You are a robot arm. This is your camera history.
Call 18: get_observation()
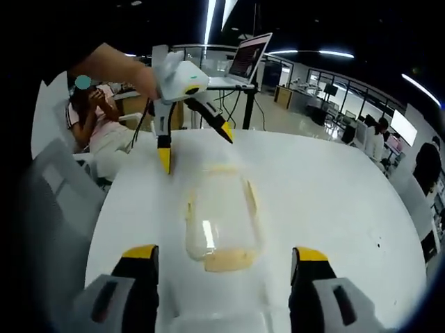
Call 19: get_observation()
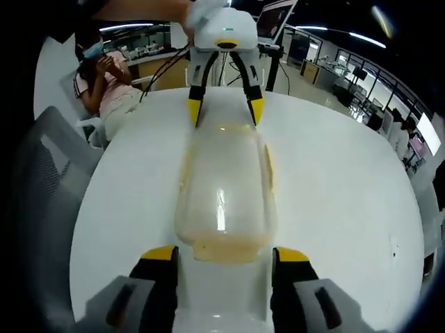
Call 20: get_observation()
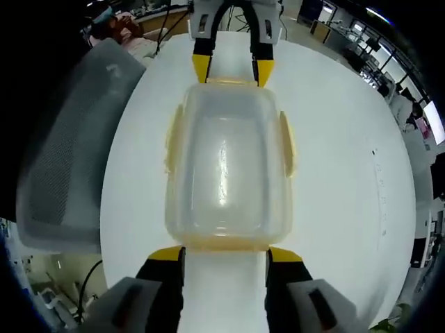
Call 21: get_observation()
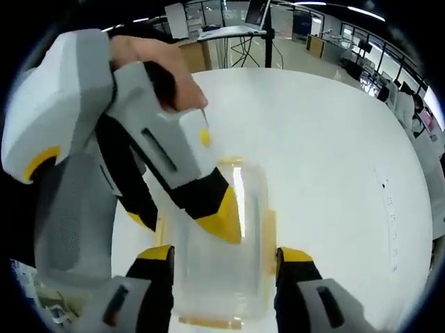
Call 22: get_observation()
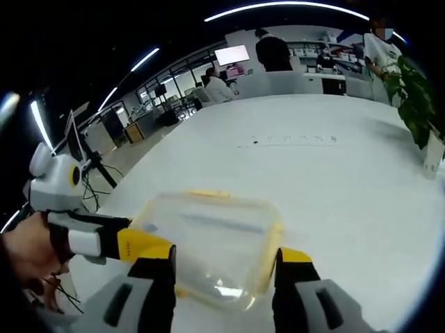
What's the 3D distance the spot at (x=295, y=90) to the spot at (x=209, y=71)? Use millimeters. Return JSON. {"estimate_mm": 1615}
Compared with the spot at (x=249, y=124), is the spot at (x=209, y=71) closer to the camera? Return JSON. {"estimate": false}
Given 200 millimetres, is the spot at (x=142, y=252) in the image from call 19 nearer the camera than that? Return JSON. {"estimate": true}
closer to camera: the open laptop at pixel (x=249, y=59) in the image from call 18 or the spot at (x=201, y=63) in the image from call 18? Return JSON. {"estimate": "open laptop at pixel (x=249, y=59) in the image from call 18"}
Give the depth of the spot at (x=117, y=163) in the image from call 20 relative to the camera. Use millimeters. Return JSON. {"estimate_mm": 195}
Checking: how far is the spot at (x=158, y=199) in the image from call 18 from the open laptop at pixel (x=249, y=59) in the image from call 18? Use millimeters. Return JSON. {"estimate_mm": 594}
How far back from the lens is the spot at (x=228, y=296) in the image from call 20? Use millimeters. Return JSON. {"estimate_mm": 153}
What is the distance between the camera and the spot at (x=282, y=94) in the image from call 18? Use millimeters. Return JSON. {"estimate_mm": 3903}
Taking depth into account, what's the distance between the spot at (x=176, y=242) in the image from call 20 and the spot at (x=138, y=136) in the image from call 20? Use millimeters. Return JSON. {"estimate_mm": 178}
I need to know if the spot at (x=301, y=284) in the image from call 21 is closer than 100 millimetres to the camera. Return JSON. {"estimate": true}
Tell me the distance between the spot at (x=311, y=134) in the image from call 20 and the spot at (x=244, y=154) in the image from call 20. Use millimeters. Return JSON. {"estimate_mm": 136}
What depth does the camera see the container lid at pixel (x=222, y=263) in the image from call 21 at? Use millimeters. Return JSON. {"estimate_mm": 176}
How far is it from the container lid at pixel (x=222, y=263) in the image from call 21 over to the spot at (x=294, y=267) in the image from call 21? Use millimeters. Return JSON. {"estimate_mm": 132}
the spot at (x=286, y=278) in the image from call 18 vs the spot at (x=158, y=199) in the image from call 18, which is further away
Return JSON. {"estimate": "spot at (x=158, y=199) in the image from call 18"}
